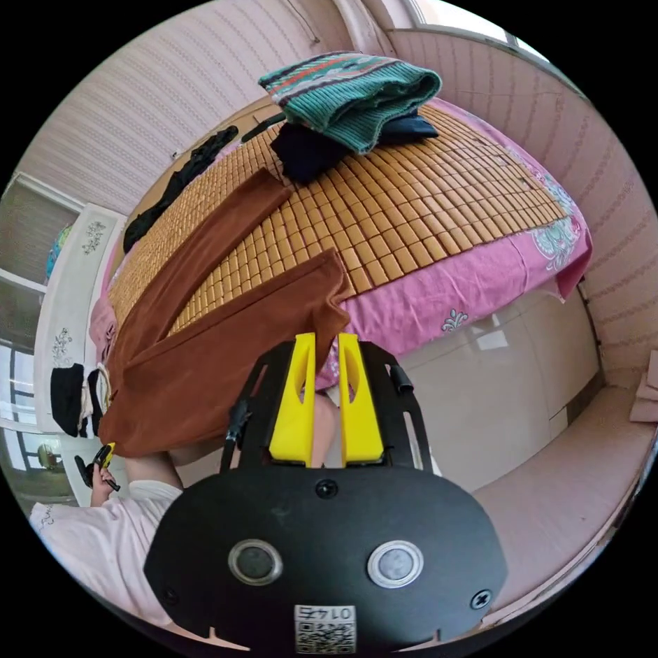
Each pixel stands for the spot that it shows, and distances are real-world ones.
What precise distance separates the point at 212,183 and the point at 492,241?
0.821 meters

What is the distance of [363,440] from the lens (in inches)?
2.37

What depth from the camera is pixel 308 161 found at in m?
0.303

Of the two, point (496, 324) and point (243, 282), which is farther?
point (496, 324)

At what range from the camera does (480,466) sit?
520mm

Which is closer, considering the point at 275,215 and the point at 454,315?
the point at 454,315

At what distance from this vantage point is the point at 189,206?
0.525m

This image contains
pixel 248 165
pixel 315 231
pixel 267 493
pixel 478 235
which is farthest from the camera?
pixel 248 165

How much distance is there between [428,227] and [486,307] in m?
0.146

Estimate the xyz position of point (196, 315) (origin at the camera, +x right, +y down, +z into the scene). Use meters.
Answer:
(-0.291, -0.032, 0.372)

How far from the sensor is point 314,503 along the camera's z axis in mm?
39

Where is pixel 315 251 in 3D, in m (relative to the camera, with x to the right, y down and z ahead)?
(-0.021, -0.125, 0.302)

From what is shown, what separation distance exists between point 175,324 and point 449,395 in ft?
2.937

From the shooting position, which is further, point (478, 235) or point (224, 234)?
point (224, 234)

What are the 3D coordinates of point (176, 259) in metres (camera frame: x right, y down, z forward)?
(-0.444, -0.205, 0.450)

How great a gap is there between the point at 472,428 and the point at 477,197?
0.744m

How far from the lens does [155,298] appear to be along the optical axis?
0.441m

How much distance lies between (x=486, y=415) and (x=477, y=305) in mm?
622

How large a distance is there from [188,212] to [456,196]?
0.779 meters

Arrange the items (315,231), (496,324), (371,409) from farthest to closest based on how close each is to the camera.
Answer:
(496,324)
(315,231)
(371,409)

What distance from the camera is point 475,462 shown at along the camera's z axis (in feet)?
1.742

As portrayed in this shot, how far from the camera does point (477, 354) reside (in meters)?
0.616

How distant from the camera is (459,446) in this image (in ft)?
1.863
